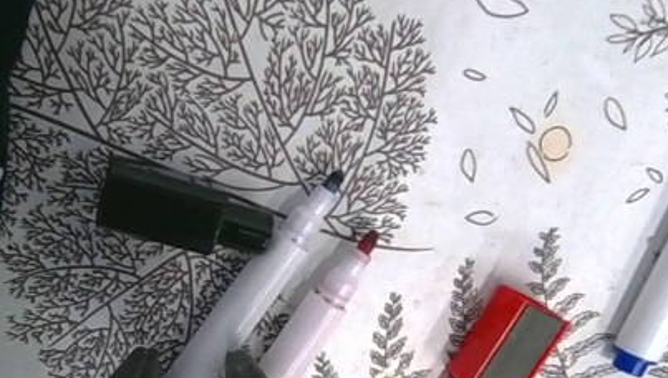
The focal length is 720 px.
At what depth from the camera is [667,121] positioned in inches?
6.71

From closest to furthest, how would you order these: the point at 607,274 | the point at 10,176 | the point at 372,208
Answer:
the point at 10,176
the point at 372,208
the point at 607,274

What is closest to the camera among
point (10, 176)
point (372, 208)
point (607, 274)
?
point (10, 176)

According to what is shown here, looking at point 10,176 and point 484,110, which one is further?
point 484,110

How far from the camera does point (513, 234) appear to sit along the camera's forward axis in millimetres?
166

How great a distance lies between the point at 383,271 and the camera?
159mm

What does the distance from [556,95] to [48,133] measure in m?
0.104

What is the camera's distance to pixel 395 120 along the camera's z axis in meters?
0.152

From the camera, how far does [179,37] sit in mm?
136

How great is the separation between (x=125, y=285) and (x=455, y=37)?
0.272 ft

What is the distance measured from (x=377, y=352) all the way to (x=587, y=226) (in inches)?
2.13

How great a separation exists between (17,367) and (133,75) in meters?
0.065

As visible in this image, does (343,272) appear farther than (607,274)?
No

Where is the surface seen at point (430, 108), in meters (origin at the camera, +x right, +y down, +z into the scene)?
(0.019, -0.016, 0.154)

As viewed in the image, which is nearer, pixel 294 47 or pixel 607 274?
pixel 294 47

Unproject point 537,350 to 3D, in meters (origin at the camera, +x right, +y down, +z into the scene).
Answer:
(0.043, 0.035, 0.160)

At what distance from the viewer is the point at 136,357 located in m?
0.128

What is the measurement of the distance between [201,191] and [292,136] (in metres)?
0.023

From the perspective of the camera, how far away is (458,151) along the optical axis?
158 mm

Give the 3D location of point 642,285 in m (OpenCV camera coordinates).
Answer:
(0.070, 0.023, 0.179)

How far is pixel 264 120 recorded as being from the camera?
5.67 inches

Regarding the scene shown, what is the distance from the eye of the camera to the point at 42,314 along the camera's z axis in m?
0.138
